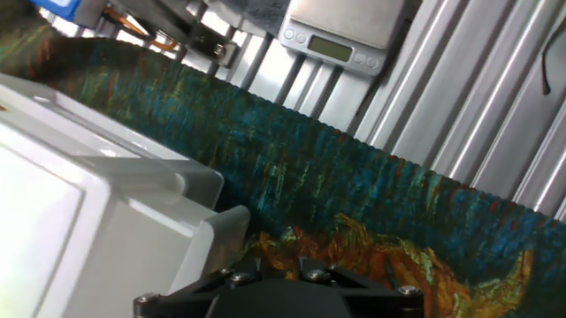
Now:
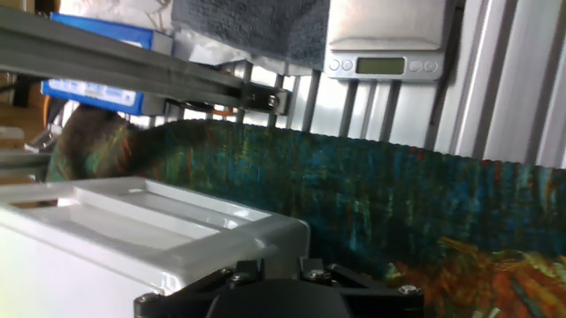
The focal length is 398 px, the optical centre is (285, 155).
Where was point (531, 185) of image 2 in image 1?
[422, 185]
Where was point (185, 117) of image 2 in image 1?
[119, 37]
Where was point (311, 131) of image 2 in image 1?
[250, 90]
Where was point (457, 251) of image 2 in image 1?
[349, 227]
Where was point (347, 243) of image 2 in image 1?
[255, 202]
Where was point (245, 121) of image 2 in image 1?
[184, 62]
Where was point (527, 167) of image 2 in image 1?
[423, 170]
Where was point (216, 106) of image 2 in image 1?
[158, 36]
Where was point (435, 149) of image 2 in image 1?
[355, 136]
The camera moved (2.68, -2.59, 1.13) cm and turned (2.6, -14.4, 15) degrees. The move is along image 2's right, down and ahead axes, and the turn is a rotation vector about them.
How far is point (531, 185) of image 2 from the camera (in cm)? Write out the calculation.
In image 1: (422, 185)
Lens distortion: small
Corrected for the turn = (422, 185) rotated by (-2.6, 14.4, -15) degrees = (553, 153)
Shift in y = 153 - 185 = -32 px
Pixels from centre = 153 - 155 = -2 px
Depth = (focal length · move down - pixels from centre · move ahead) / shift = (398 · (-2.59) - (-2) · 1.13) / (-32) = (-1030.82 - (-2.26)) / (-32) = -1028.56 / (-32) = 32.1 cm
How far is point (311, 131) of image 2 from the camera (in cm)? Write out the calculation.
In image 1: (250, 90)
Lens distortion: small
Corrected for the turn = (250, 90) rotated by (-2.6, 14.4, -15) degrees = (336, 106)
Shift in x = 336 - 311 = 25 px
Pixels from centre = 336 - 285 = 51 px
Depth = (focal length · move right - pixels from centre · move ahead) / shift = (398 · 2.68 - 51 · 1.13) / 25 = (1066.64 - 57.63) / 25 = 1009.01 / 25 = 40.4 cm
